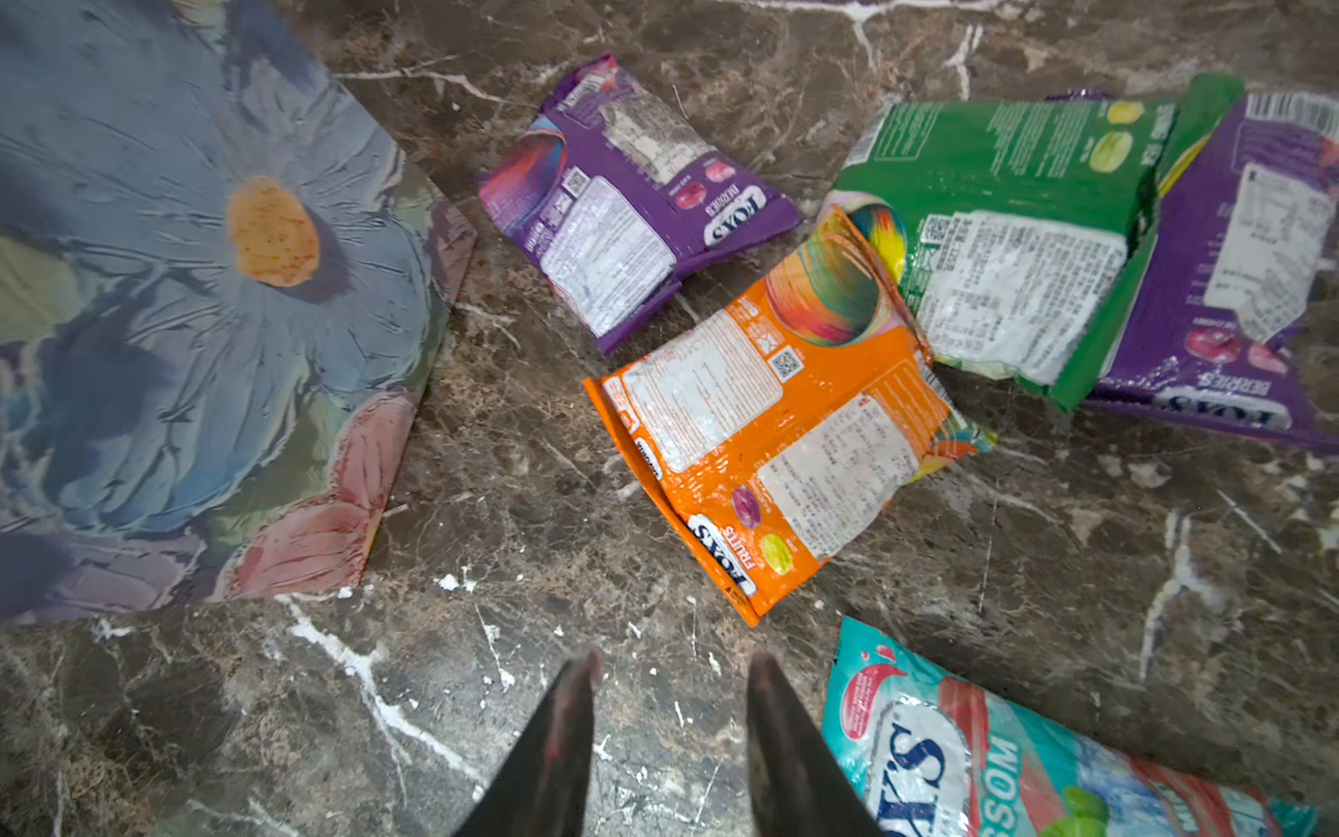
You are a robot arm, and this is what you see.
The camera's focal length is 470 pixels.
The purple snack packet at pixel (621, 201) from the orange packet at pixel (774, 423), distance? 13.4 cm
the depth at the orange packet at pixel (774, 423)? 20.8 cm
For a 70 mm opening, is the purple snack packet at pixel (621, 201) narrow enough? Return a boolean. false
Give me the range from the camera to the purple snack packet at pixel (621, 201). 24.4 cm
